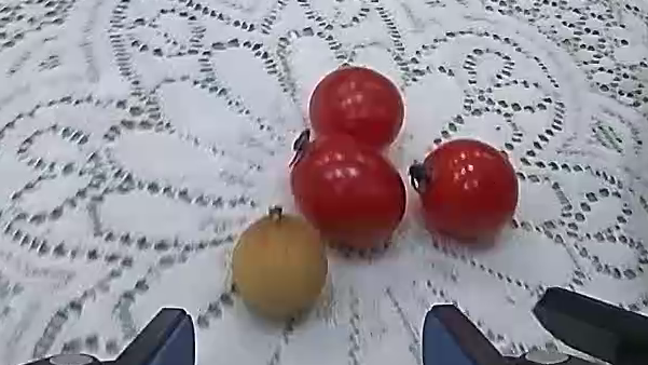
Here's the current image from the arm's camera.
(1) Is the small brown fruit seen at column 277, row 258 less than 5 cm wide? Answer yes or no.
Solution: yes
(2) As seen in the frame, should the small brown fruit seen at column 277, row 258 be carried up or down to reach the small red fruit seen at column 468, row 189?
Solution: up
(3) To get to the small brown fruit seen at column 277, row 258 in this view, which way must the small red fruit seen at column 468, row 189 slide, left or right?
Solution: left
